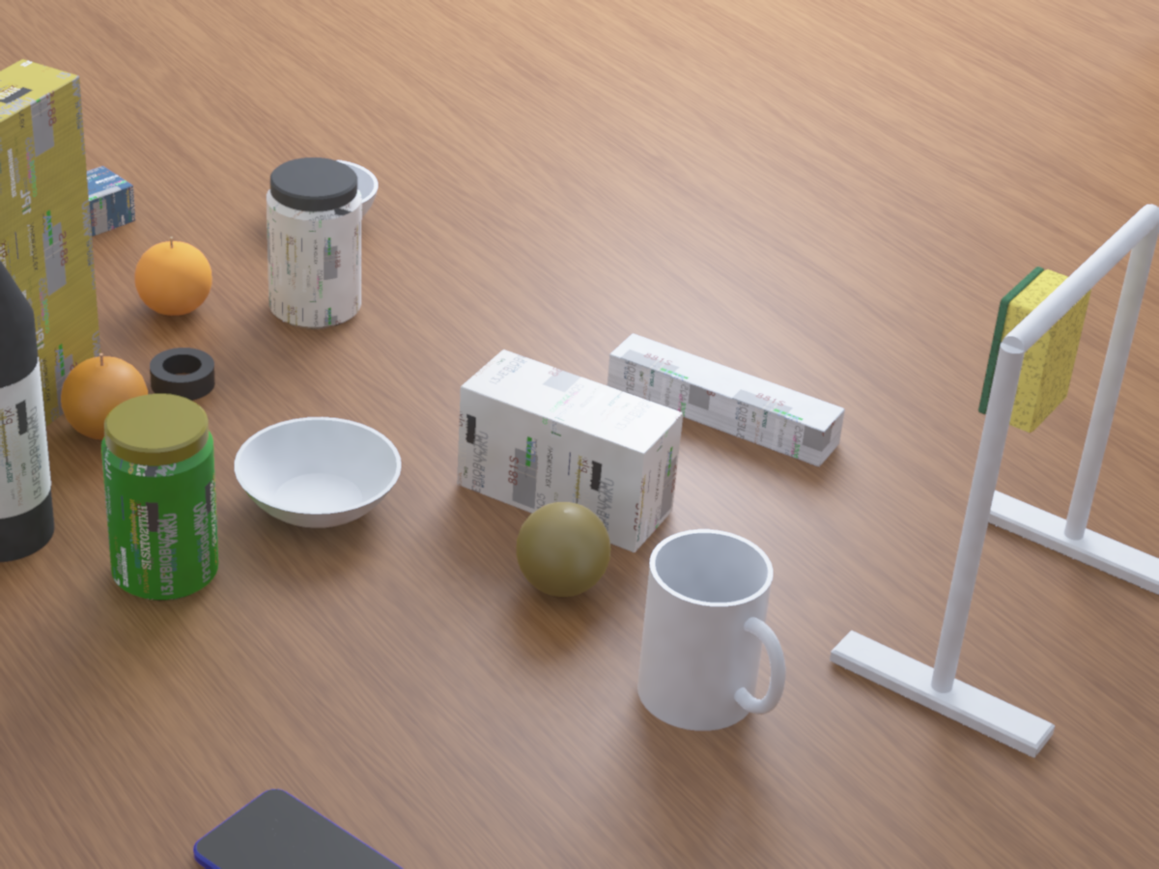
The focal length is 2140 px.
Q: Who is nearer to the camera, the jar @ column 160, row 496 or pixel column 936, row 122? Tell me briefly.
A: The jar @ column 160, row 496.
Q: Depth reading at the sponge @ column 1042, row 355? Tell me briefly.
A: I'd estimate 1.40 m.
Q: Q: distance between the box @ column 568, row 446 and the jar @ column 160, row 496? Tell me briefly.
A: I get 0.31 m.
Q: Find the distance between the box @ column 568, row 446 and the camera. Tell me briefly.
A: It's roughly 1.59 m from the lens.
